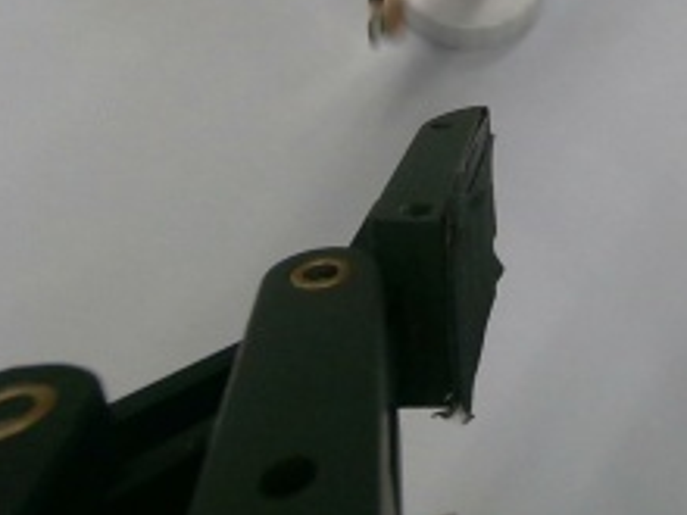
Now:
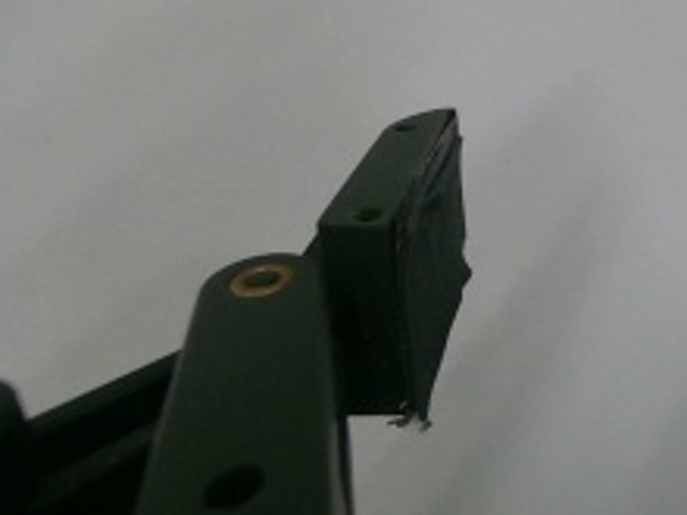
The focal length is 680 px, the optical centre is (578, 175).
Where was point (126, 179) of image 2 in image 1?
[449, 500]
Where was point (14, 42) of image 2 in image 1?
hidden
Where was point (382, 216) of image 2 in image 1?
on the gripper
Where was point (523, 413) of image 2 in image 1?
out of view
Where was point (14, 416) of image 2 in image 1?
on the gripper
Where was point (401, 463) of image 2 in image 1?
out of view
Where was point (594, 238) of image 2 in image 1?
out of view
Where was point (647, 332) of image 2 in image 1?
out of view
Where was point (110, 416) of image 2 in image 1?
on the gripper
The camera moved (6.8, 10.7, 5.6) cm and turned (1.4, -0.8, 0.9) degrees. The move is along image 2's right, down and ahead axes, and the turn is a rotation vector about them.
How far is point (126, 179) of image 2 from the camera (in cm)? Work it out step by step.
Same point in image 1: (449, 500)
Lens distortion: small
With the camera's turn undone = (449, 500) rotated by (-1.4, 0.8, -0.9) degrees = (463, 522)
Parallax in y = 522 - 179 = 343 px
Pixels from centre = 522 - 175 = 347 px
Depth = (focal length * move down - pixels from centre * move ahead) / parallax = (680 * 10.7 - 347 * 5.6) / 343 = (7276 - 1943.2) / 343 = 5332.8 / 343 = 15.5 cm
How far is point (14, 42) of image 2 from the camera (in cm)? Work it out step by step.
Same point in image 1: hidden, so can't triangulate
Depth ≈ 16.1 cm
